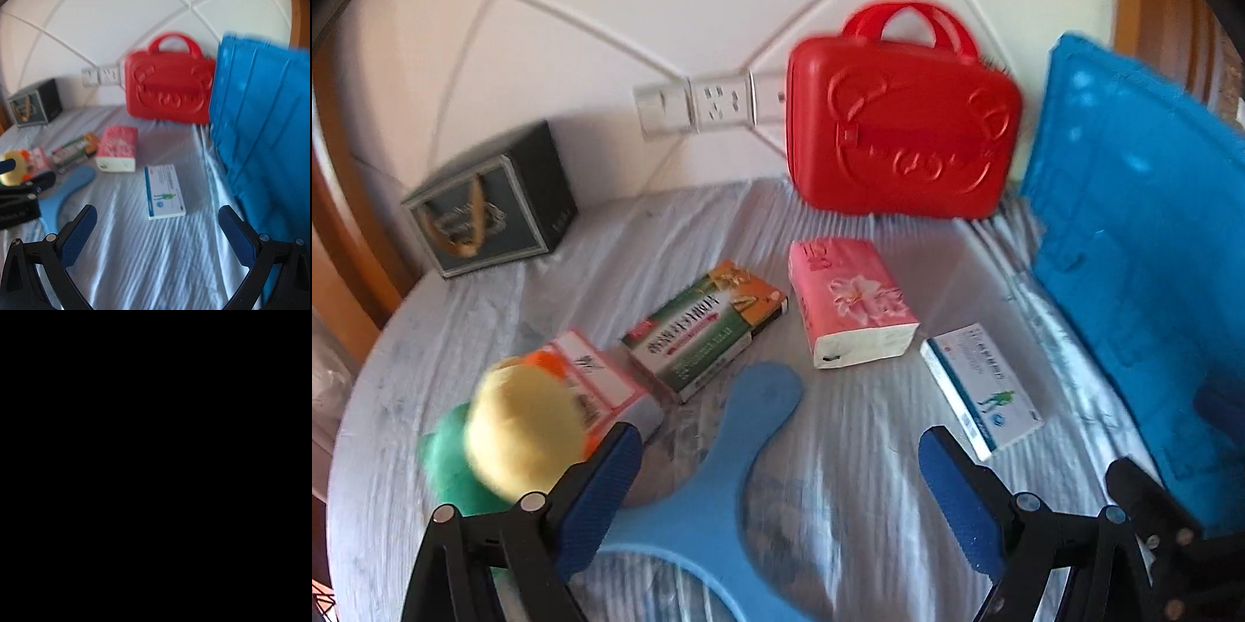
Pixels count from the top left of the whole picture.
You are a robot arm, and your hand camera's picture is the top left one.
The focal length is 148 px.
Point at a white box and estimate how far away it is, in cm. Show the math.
Location: (164, 191)
Opposite edges: (146, 193), (180, 189)
Span in pixels = sqrt((180 - 146)^2 + (193 - 189)^2) = 34 px
Actual span: about 6.7 cm
Distance from the camera = focal length * actual span / span in pixels = 148 * 6.7 / 34 = 29.2 cm
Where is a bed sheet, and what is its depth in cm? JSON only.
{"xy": [137, 238], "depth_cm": 23.0}
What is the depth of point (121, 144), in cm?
31.1
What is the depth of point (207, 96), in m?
0.367
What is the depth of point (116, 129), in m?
0.346
